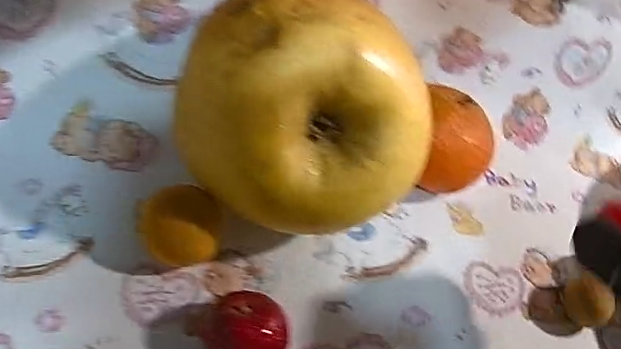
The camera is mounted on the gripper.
Out of the small yellow fruit at (180, 222) and the big yellow apple, which is the smaller object in actual size?
the small yellow fruit
Going by the photo, to move the orange at (462, 130) to where the small yellow fruit at (180, 222) is, would you go right or left?
left
Keeping the orange at (462, 130) where it is, which way must the big yellow apple be moved to reach it, right or left?
right
